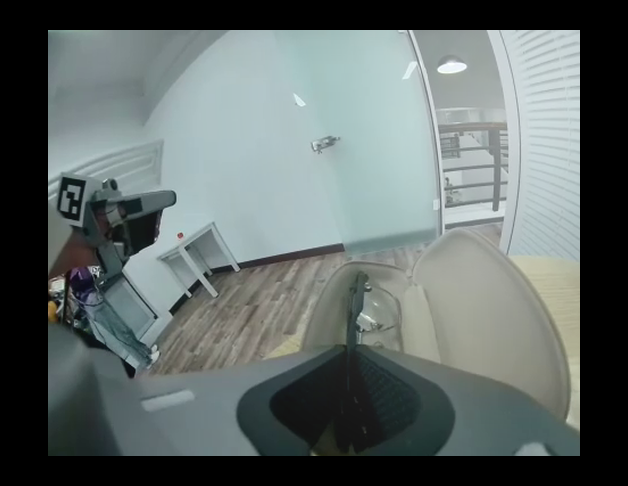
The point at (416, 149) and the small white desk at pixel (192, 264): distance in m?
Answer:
~2.42 m
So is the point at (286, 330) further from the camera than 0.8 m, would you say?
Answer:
yes
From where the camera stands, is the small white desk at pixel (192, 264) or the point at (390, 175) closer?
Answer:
the point at (390, 175)
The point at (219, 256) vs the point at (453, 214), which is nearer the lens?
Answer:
the point at (453, 214)
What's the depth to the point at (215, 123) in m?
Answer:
~1.43 m
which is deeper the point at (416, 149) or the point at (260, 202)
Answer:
the point at (260, 202)
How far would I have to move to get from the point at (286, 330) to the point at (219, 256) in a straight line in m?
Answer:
~1.73 m
